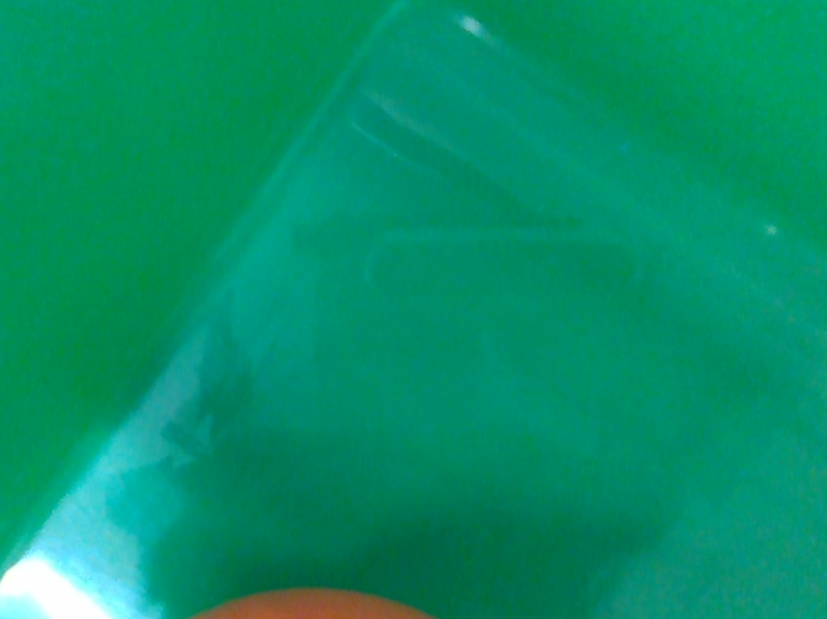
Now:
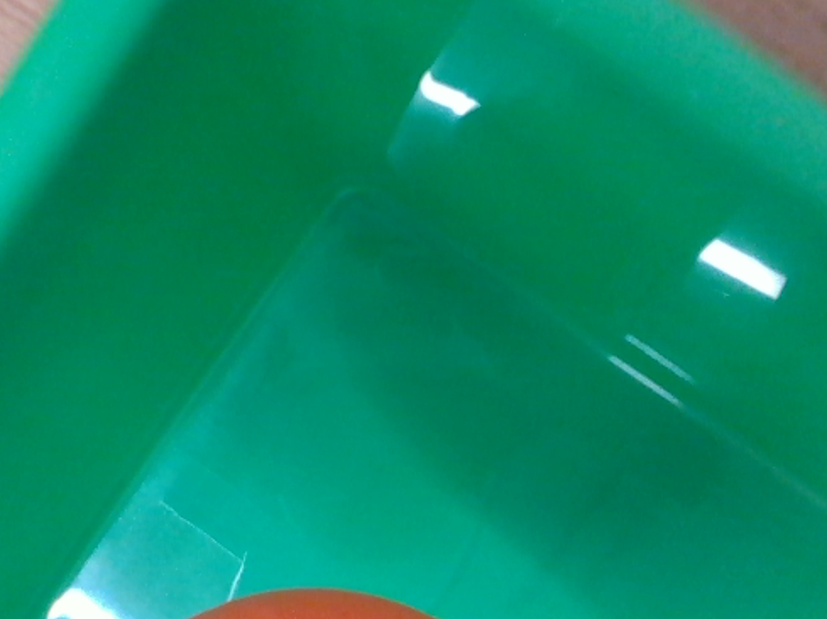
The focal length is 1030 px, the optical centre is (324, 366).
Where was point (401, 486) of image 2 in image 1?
[472, 478]
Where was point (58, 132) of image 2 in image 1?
out of view
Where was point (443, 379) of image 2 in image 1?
[540, 313]
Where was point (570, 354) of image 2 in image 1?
[741, 273]
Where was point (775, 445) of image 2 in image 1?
out of view
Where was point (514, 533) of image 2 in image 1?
[648, 551]
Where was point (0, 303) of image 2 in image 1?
out of view
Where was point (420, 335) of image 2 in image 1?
[504, 245]
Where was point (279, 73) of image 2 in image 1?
out of view
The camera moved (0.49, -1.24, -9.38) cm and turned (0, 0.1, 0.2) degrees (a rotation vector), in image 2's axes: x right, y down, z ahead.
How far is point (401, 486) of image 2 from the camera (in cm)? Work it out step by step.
Same point in image 1: (472, 478)
Lens distortion: small
Without the rotation = (472, 478) rotated by (0, -0.1, -0.2) degrees = (471, 477)
Shift in x = 471 − 401 = 70 px
Pixels from centre = 471 − 324 = 147 px
Depth = (focal length × move right − pixels from centre × move ahead) ÷ shift = (1030 × 0.49 − 147 × (-9.38)) ÷ 70 = (504.7 − (-1378.86)) ÷ 70 = 1883.56 ÷ 70 = 26.9 cm
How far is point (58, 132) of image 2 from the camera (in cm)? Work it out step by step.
Same point in image 1: out of view, so can't triangulate
Depth by eye ≈ 12.9 cm
